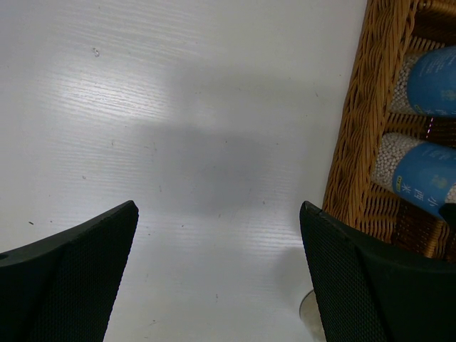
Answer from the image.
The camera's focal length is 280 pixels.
The wicker basket at (400, 28) sits twenty-one centimetres from the gripper's fingertips.
